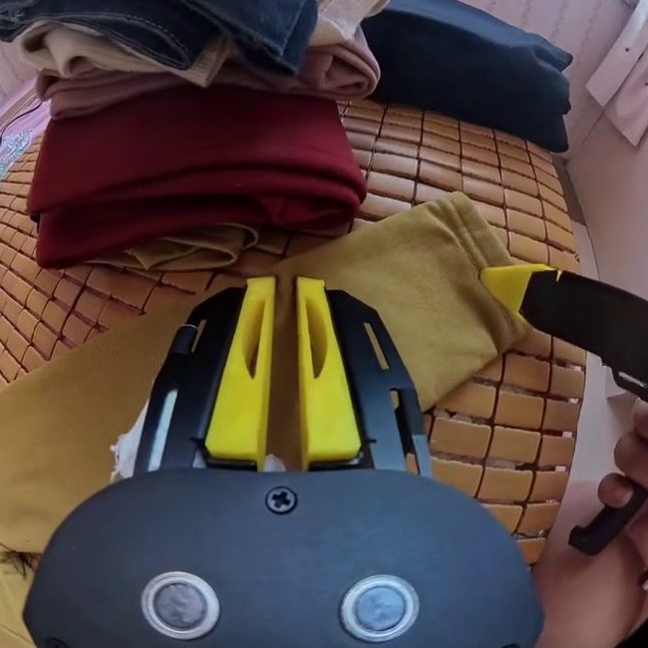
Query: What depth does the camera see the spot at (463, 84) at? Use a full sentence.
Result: From the viewpoint of this photo, the spot at (463, 84) is 18.6 cm away.
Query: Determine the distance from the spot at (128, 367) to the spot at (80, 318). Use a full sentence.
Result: Going straight from the spot at (128, 367) to the spot at (80, 318) covers 7.2 cm.
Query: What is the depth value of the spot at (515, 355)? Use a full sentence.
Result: Measured from the camera, the spot at (515, 355) is 15.5 cm away.
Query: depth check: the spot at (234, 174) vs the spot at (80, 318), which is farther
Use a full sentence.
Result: Between the spot at (234, 174) and the spot at (80, 318), the greater distance from the camera belongs to the spot at (80, 318).
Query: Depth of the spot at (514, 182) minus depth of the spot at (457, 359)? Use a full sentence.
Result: Taking the spot at (457, 359) as the reference, the spot at (514, 182) is farther away by 4.4 cm.
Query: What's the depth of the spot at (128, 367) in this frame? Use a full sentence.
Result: The camera is separated from the spot at (128, 367) by 14.8 cm.
